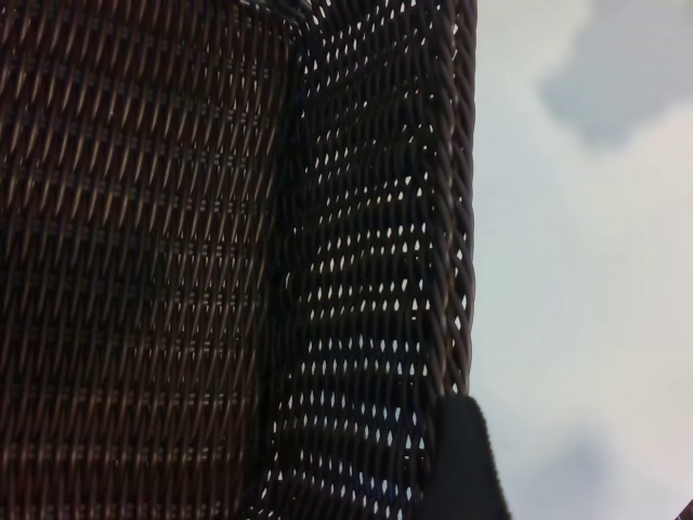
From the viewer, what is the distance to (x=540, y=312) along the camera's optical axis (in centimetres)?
32.3

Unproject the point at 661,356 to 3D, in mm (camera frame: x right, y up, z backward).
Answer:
(202, -73, -371)

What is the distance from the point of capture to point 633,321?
0.36 m

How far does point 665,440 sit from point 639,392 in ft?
0.13

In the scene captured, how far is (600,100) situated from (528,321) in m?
0.16

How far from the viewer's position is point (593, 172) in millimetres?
355

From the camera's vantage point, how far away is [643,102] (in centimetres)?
38.6

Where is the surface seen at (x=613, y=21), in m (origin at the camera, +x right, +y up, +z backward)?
(0.174, 0.151, -0.378)

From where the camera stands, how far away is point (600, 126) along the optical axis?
36.2cm

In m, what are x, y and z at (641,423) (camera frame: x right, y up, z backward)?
(0.181, -0.111, -0.354)

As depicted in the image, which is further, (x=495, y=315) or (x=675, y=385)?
(x=675, y=385)

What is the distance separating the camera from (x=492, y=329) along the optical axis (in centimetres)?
30.6

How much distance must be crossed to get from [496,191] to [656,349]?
0.16m

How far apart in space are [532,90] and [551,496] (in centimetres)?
23.3

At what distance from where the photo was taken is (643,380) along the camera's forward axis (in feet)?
1.18

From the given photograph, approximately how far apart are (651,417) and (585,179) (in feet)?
0.52

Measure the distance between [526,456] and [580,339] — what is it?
78 millimetres

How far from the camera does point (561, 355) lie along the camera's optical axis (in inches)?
12.89

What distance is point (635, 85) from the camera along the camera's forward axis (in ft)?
1.26
